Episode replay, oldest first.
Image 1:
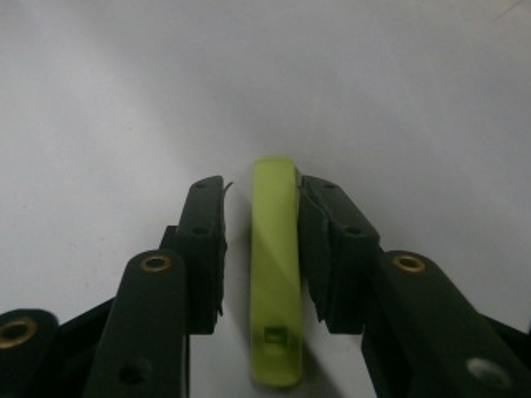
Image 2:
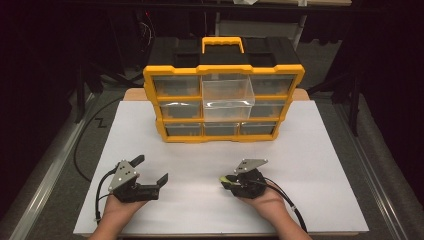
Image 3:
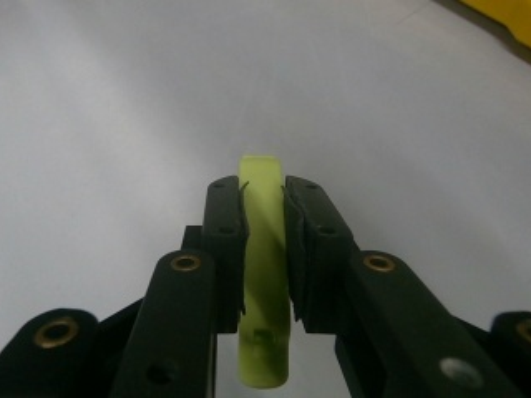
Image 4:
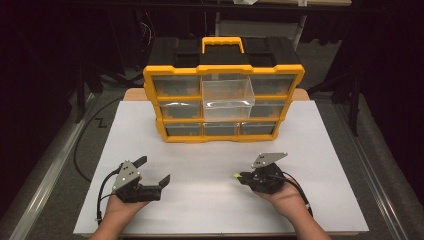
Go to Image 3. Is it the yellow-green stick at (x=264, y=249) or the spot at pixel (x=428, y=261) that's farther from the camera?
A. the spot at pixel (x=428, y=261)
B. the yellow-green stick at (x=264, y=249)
A
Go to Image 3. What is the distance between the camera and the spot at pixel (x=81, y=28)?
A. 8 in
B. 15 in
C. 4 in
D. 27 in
A
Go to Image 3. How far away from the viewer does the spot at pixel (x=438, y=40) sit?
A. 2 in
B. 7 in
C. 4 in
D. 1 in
B
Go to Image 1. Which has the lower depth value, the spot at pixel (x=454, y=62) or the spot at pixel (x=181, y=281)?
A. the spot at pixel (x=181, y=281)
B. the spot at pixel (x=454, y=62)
A
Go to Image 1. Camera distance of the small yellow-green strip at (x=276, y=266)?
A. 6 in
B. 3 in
B
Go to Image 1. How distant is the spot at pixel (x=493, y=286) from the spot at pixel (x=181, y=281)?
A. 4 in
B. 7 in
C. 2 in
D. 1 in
A
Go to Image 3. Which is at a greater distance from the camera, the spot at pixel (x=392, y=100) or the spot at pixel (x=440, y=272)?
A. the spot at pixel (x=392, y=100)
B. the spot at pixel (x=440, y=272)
A
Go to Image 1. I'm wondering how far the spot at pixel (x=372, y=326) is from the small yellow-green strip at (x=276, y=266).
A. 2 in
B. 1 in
B
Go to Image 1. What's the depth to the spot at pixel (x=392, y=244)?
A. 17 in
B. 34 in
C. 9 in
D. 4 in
D
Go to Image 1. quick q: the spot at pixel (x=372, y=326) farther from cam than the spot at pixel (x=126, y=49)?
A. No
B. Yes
A
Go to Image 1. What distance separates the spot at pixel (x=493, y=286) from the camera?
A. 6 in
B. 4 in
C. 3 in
B
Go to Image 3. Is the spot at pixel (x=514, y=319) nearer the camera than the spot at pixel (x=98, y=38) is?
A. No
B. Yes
B
